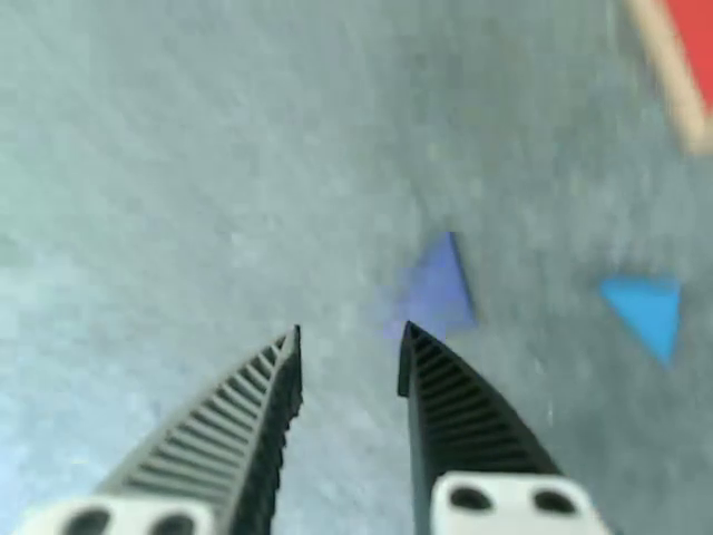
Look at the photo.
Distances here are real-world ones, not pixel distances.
Euclidean the spot at (x=87, y=167)–the spot at (x=619, y=360) = 28.8 centimeters.
Euclidean the spot at (x=89, y=408)–the spot at (x=314, y=372) = 13.4 centimeters.
Euclidean the spot at (x=451, y=308)–the spot at (x=556, y=143) = 9.2 centimeters.
viewer distance to the spot at (x=87, y=167) = 26.8 centimeters.
distance from camera to the spot at (x=556, y=143) = 23.6 centimeters.
sensor-to-spot at (x=619, y=360) distance = 24.3 centimeters.
the spot at (x=314, y=372) observed depth = 26.4 centimeters.
shallower of the spot at (x=451, y=308) and the spot at (x=89, y=408) = The spot at (x=451, y=308).
